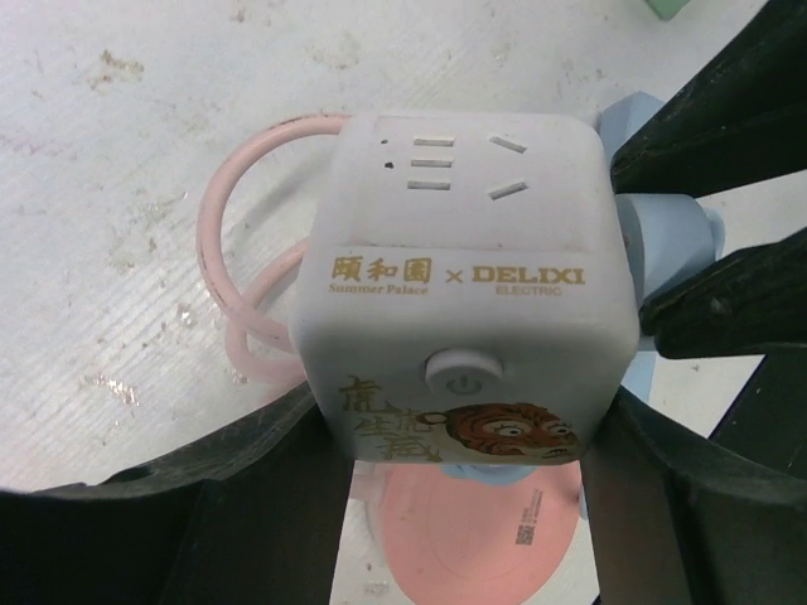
Q1. How much is the width of the white cube socket?
A: 5 cm
B: 3 cm
A1. A

